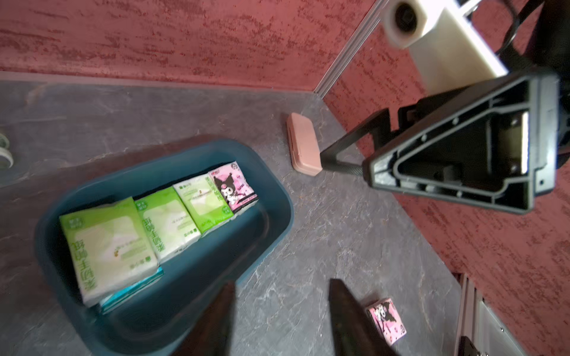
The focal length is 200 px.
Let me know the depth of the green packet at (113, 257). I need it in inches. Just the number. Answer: 6.8
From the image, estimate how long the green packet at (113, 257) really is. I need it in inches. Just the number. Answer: 2.8
